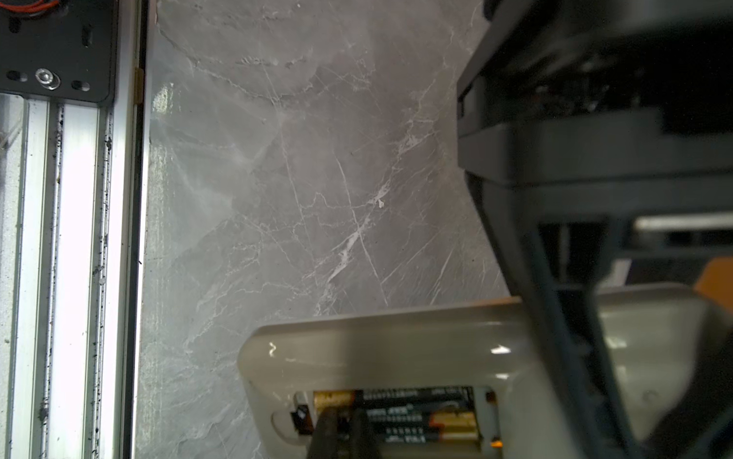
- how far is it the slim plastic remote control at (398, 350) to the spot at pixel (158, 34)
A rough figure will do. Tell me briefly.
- Looks like 0.30 metres.
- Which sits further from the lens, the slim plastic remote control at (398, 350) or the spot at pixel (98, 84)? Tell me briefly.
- Farther: the spot at pixel (98, 84)
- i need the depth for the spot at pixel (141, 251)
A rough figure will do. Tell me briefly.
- Roughly 0.24 metres.
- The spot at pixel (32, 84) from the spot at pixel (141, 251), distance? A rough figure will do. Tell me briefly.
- ~0.13 metres
